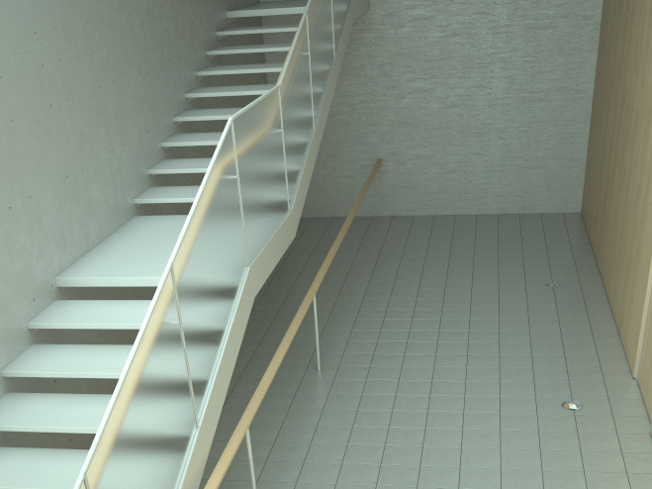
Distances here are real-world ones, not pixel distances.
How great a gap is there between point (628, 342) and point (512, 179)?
5.51 m

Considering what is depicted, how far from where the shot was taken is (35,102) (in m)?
6.70

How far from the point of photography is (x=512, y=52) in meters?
13.1

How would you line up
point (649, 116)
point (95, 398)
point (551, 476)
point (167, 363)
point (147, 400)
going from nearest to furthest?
1. point (147, 400)
2. point (167, 363)
3. point (95, 398)
4. point (551, 476)
5. point (649, 116)

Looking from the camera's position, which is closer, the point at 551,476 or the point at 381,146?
the point at 551,476

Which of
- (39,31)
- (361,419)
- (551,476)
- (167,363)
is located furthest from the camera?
(361,419)

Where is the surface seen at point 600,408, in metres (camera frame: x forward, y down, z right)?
(7.43, 1.41, 2.45)

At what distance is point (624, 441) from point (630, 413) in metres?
0.53

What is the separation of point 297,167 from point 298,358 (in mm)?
1920

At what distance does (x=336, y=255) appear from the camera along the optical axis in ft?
40.1

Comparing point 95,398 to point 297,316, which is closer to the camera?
point 95,398

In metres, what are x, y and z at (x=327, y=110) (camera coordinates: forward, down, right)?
(9.81, -1.35, 0.02)

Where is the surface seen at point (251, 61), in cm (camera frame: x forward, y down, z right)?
(1293, -239, -103)

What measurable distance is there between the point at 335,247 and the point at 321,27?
2.14m

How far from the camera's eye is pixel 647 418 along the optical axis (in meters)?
7.20

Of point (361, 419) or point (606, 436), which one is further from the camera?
point (361, 419)

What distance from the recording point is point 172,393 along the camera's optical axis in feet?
15.6

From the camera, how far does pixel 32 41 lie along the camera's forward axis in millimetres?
6748

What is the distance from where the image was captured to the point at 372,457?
269 inches

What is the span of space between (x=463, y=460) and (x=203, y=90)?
5.42 metres

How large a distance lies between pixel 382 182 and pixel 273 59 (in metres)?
2.35

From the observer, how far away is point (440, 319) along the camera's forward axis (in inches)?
382

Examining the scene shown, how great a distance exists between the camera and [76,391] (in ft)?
22.6
